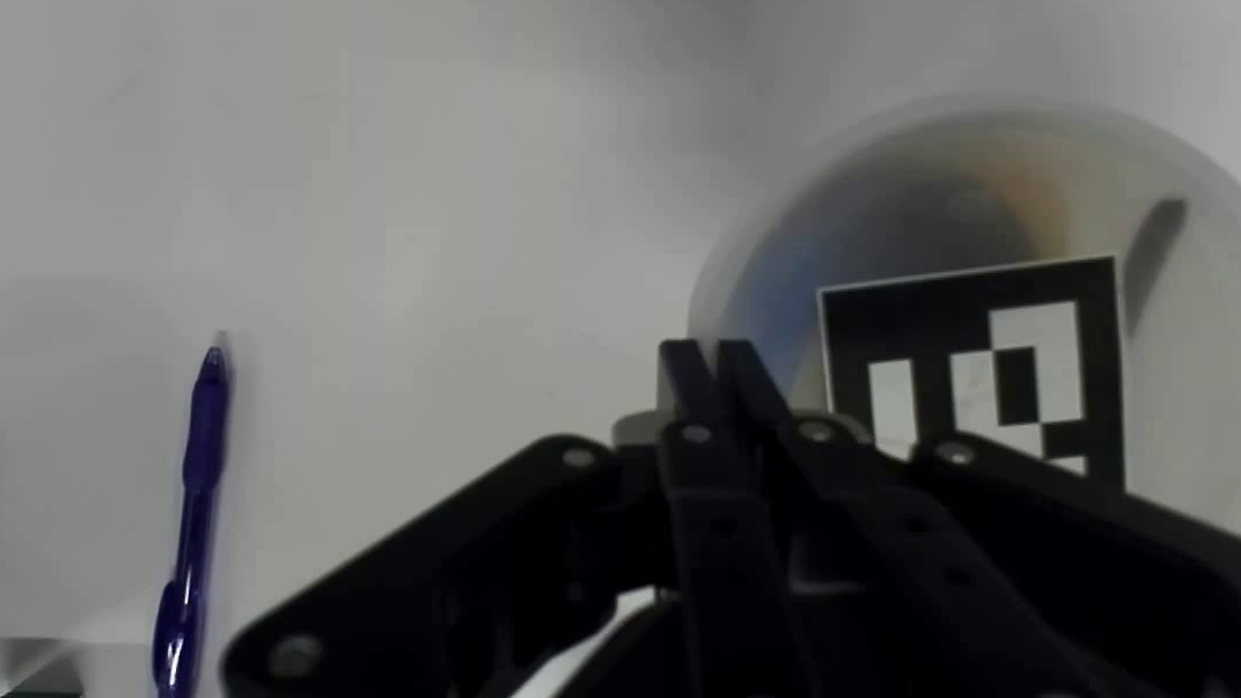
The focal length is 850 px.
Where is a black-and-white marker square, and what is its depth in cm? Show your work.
Location: (971, 352)
Edges: (829, 396), (1121, 371)
Size in the image = √((1121 - 829)² + (396 - 371)²) = 293 px
True size ≈ 6.8 cm
Depth = focal length × true size / size in the image = 850 × 6.8 / 293 = 19.7 cm
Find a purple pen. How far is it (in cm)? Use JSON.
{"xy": [184, 595], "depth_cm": 28.5}
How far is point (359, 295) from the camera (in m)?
0.27
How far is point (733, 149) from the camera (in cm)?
24.5
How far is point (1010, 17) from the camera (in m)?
0.23
